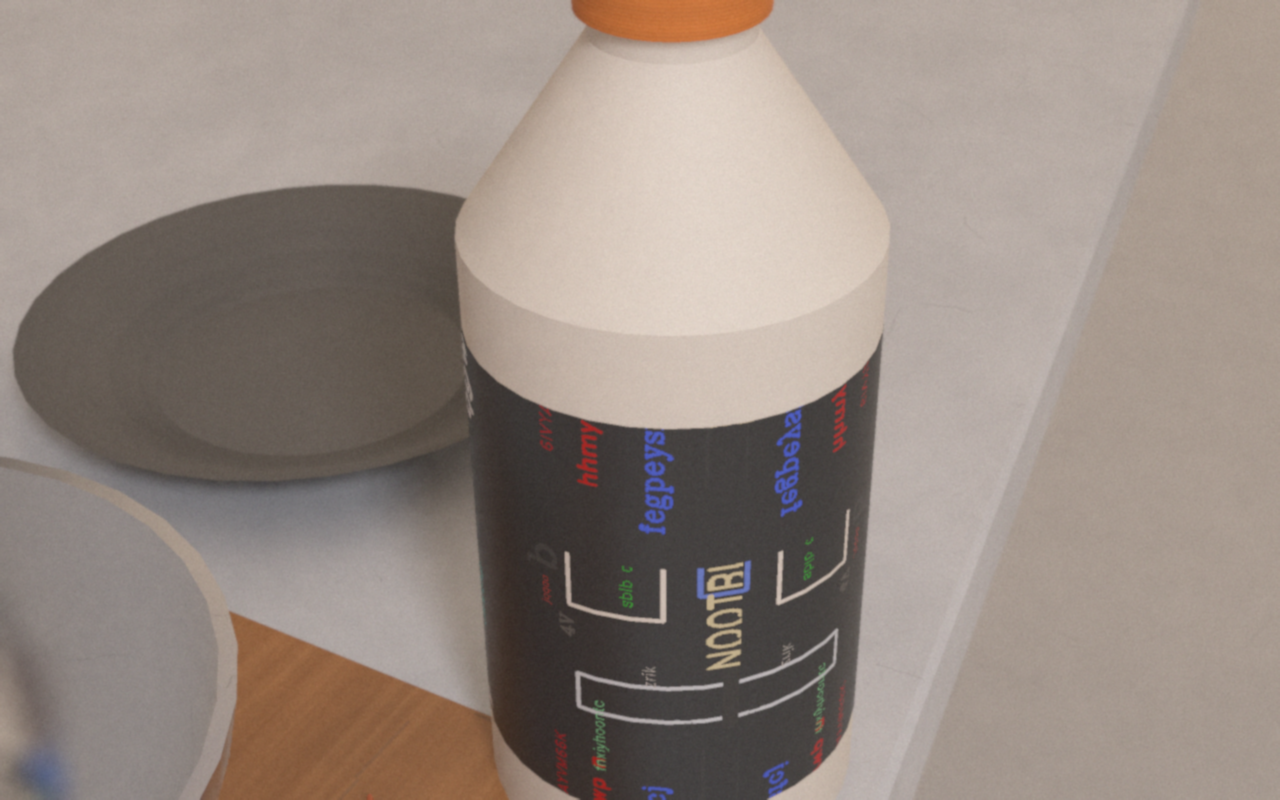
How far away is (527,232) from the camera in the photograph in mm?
264

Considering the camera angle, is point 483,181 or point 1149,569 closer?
point 483,181

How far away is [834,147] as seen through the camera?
27.4 centimetres

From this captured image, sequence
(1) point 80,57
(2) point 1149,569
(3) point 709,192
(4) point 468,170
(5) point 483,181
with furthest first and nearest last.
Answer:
(2) point 1149,569 → (1) point 80,57 → (4) point 468,170 → (5) point 483,181 → (3) point 709,192

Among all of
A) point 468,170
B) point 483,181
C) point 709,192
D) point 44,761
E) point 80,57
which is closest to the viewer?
point 709,192

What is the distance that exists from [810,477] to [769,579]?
19mm

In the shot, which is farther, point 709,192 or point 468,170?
point 468,170

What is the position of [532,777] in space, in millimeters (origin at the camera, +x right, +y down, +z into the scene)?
(-19, 68, 321)

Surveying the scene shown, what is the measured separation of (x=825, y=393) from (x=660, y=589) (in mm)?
41

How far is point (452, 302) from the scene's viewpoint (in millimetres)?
475

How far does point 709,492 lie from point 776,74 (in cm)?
6.4

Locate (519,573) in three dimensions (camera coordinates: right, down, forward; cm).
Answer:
(-2.0, 2.9, 29.4)

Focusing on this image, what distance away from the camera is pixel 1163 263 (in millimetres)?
1778

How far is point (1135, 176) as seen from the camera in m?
0.60

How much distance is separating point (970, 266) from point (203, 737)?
28.1 cm

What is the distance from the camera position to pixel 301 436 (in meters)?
0.43

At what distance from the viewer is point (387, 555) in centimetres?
39.6

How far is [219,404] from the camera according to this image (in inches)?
17.29

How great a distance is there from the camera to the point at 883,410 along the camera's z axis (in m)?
0.44

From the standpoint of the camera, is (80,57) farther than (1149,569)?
No

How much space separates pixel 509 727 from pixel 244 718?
6.4 cm

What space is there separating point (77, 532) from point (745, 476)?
13.1cm

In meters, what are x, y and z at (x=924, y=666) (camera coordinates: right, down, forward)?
(0.058, 0.054, 0.364)
